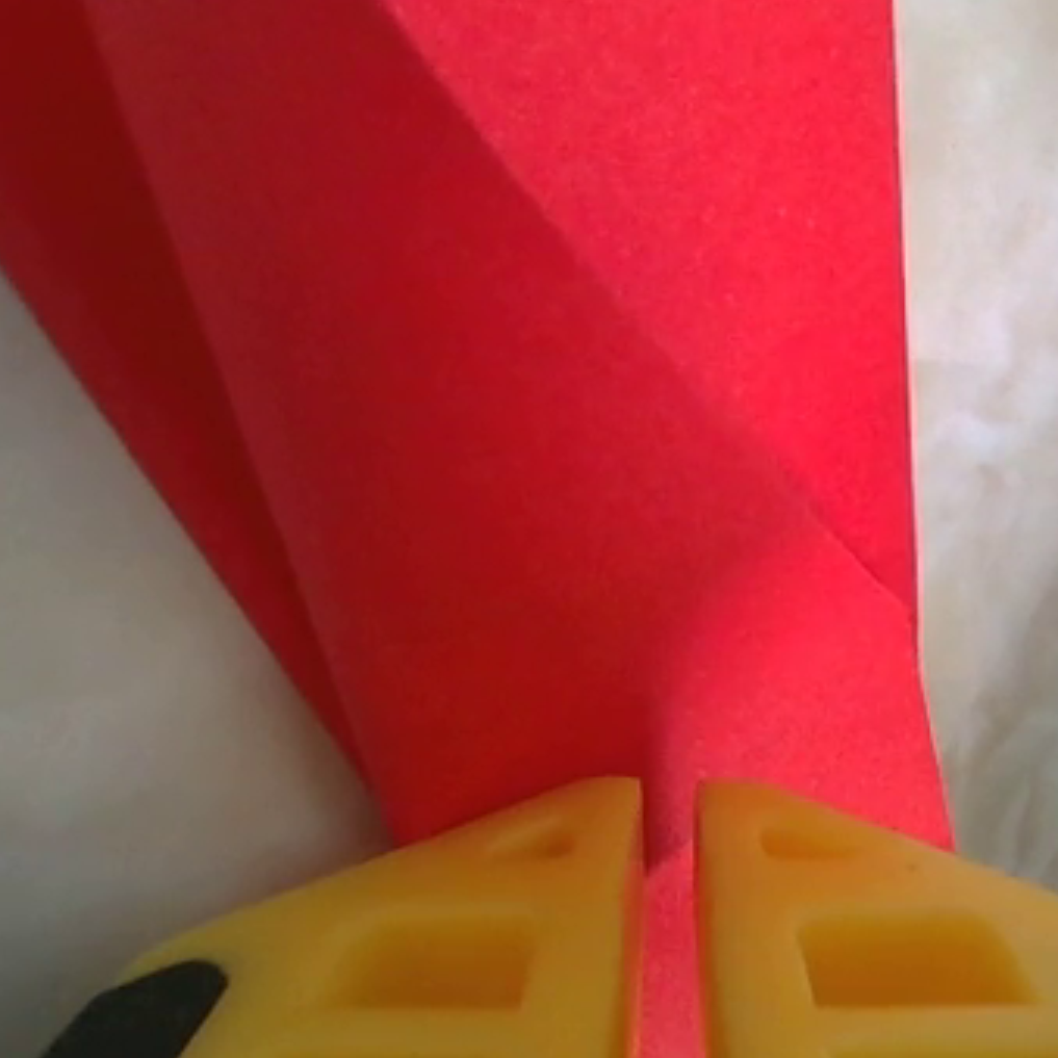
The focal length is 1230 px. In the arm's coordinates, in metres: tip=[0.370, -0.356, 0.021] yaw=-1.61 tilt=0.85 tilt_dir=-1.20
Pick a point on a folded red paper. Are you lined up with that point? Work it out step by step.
Folded red paper: pixel (588, 347)
Spot straight below the gripper: (618, 810)
Error right in the image ~ -0.007 m
Error up in the image ~ 0.038 m
Image right, in the arm's axes = (cos(yaw), sin(yaw)) = (cos(-1.61), sin(-1.61)) = (-0.039, -0.999)
Image up, in the arm's axes = (-sin(yaw), cos(yaw)) = (0.999, -0.039)
Move = error right * image right + error up * image up = -0.007 * (-0.039, -0.999) + 0.038 * (0.999, -0.039) = (0.038, 0.006) m
New position = tip + move = (0.370, -0.356) + (0.038, 0.006) = (0.408, -0.350) m
Length of the move = sqrt(0.038**2 + 0.006**2) = 0.038 m
Lined up (within 0.02 m)? 0.038 >= 0.02, so no
